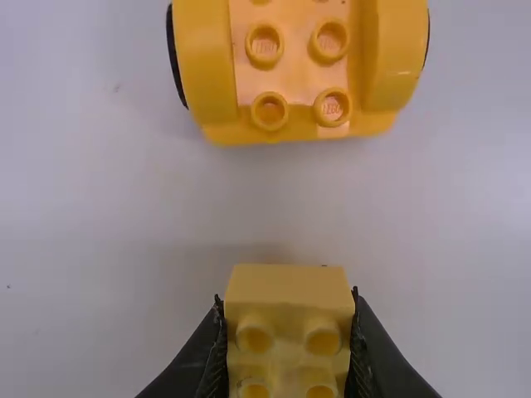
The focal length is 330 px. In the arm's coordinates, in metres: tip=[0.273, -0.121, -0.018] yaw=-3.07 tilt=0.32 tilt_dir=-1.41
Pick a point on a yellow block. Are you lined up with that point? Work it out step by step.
Yellow block: at (289, 286)
Where the gripper would land: (274, 319)
Error right in the picture ≈ 0.005 m
Error up in the picture ≈ 0.013 m
Picture right, in the arm's axes = (cos(yaw), sin(yaw)) = (cos(-3.07), sin(-3.07)) = (-0.997, -0.072)
Picture up, in the arm's axes = (-sin(yaw), cos(yaw)) = (0.072, -0.997)
Move = error right · picture right + error up · picture up = 0.005 · (-0.997, -0.072) + 0.013 · (0.072, -0.997) = (-0.004, -0.013) m
Target = tip + move = (0.273, -0.121) + (-0.004, -0.013) = (0.269, -0.134) m
Distance to move = √((-0.004)² + (-0.013)²) = 0.014 m
Lined up (within 0.02 m)? 0.014 < 0.02, so yes
